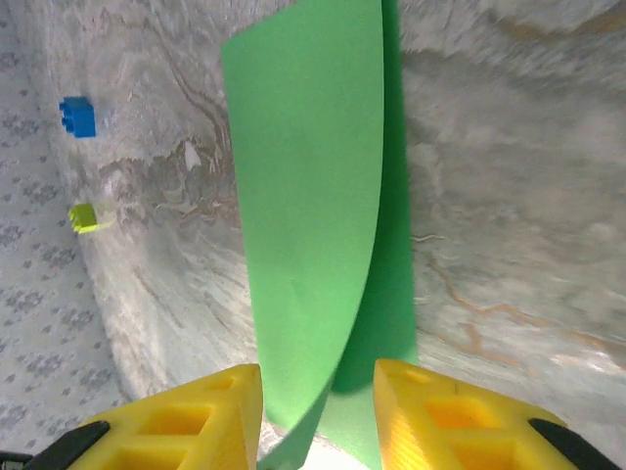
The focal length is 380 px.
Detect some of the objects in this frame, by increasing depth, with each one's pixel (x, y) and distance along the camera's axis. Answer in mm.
- green paper sheet: [313, 89], 145 mm
- blue toy block: [78, 115], 377 mm
- lime green toy block: [83, 217], 493 mm

